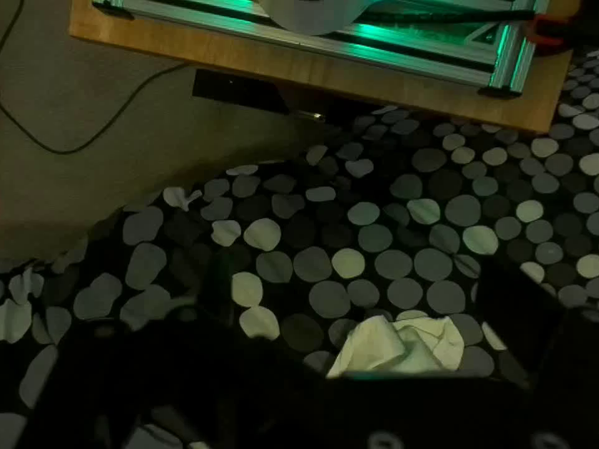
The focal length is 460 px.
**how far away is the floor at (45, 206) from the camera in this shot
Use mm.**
1388 mm

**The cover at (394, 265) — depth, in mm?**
593 mm

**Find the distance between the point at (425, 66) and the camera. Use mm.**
529 mm

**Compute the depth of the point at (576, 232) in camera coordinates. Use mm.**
577 mm

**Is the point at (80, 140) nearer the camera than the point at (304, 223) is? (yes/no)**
no

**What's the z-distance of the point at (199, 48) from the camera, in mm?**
564 mm

